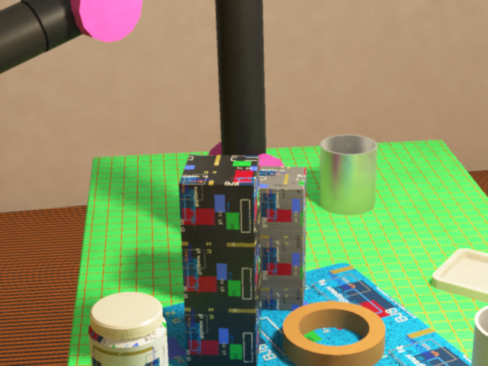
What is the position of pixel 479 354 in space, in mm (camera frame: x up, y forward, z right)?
(-159, 923, 219)

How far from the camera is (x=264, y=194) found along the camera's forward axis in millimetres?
1091

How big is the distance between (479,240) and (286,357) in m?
0.38

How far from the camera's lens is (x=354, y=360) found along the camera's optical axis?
1021 millimetres

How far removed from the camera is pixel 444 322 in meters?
1.12

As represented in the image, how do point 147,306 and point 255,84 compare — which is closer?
point 147,306

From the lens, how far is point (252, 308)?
1008 mm

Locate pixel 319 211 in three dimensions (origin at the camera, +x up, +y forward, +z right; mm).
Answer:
(-40, 1398, 106)

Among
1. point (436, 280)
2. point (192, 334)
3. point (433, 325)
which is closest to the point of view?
point (192, 334)

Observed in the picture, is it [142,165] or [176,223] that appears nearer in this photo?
[176,223]

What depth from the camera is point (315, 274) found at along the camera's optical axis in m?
1.22

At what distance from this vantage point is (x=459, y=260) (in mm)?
1246

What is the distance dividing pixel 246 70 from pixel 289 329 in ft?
1.07

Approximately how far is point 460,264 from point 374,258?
0.11 m

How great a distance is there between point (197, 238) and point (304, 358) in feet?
0.57

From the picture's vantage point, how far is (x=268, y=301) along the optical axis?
1143mm

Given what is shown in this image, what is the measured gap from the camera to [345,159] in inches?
53.28
